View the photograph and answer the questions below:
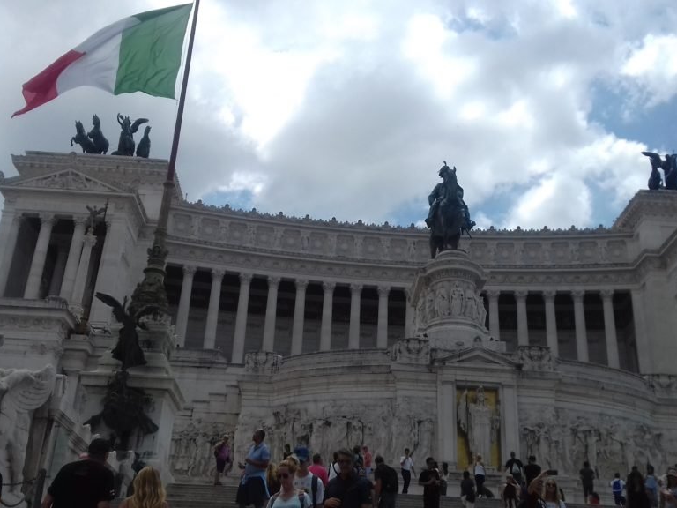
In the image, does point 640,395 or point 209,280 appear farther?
point 209,280

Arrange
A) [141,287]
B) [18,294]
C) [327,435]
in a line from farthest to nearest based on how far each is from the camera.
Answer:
[18,294]
[327,435]
[141,287]

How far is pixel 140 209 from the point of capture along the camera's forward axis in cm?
6268

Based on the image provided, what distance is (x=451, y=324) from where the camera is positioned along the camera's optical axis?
3510 centimetres

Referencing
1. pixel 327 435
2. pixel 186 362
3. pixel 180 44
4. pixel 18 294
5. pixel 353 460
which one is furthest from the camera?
pixel 18 294

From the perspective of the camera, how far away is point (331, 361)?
33.0 m

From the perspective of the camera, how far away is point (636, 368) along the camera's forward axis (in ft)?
223

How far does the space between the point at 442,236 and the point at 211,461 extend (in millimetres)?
15453

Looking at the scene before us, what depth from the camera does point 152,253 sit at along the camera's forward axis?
61.5 feet

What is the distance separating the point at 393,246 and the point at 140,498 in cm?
6465

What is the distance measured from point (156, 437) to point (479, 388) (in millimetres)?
17185

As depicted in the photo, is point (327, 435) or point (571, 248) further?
point (571, 248)

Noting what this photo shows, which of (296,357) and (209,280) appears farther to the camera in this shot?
(209,280)

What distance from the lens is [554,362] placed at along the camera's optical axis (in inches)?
1269

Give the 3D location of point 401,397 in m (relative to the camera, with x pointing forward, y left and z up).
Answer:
(31.06, -2.48, -5.64)

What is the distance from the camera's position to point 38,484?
474 inches

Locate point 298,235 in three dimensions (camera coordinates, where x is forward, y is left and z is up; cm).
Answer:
(6990, 352, 166)

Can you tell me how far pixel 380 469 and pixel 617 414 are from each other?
75.5ft

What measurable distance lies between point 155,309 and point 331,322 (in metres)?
49.5

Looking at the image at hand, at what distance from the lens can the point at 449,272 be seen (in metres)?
36.6

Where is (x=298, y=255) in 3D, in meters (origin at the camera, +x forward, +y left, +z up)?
(67.71, 3.41, -0.12)

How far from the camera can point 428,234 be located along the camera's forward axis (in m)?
69.9

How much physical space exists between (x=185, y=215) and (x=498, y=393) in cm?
4302
